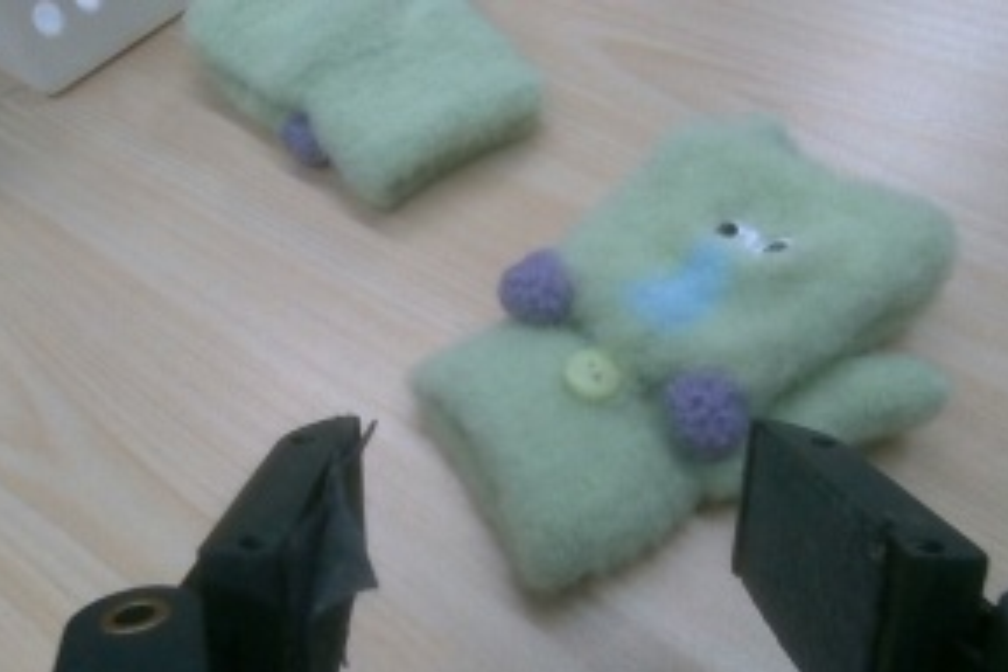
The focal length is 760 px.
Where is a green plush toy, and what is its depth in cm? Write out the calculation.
Position in the image: (708, 313)
Edges: (445, 447), (937, 211)
Size in pixels = √((937 - 445)² + (447 - 211)²) = 546 px
Real size ≈ 11.4 cm
Depth = focal length × real size / size in pixels = 760 × 11.4 / 546 = 15.9 cm
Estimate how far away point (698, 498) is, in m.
0.149
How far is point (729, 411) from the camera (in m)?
0.143
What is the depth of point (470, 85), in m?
0.212
